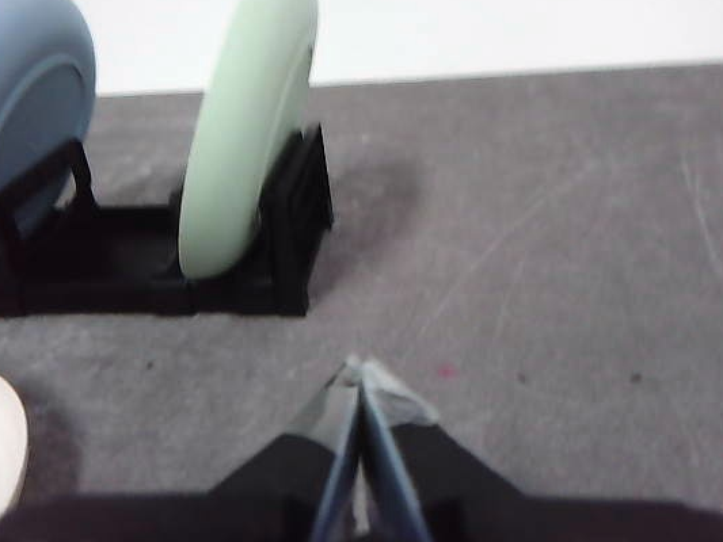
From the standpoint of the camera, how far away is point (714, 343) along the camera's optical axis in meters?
0.311

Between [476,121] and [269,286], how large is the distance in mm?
335

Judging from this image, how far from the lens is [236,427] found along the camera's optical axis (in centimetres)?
29.4

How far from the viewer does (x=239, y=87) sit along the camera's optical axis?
0.267 metres

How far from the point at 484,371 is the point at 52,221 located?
12.51 inches

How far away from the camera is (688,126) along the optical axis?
0.539 metres

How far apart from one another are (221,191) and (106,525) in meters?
0.243

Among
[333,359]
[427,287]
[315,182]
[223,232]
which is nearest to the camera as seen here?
[223,232]

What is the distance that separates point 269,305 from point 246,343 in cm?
2.8

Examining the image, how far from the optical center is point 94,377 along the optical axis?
1.087 feet

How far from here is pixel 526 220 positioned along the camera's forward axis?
43.2cm

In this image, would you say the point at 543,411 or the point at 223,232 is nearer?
the point at 543,411

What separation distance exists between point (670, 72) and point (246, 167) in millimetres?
579

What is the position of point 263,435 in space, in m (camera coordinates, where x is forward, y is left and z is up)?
(0.287, 0.046, -0.077)

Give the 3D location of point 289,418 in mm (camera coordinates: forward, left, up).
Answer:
(295, 34, -71)

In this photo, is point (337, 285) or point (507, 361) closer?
point (507, 361)

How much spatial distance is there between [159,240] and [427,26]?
0.442 meters

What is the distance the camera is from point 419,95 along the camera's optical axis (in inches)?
27.07

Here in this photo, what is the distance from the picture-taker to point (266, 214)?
12.97 inches

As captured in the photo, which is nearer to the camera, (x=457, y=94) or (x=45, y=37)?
(x=45, y=37)

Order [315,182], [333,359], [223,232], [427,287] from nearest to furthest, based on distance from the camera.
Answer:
[223,232] → [333,359] → [427,287] → [315,182]

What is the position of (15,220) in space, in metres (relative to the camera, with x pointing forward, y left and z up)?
(0.386, 0.217, 0.032)

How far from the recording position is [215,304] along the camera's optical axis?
0.367 meters
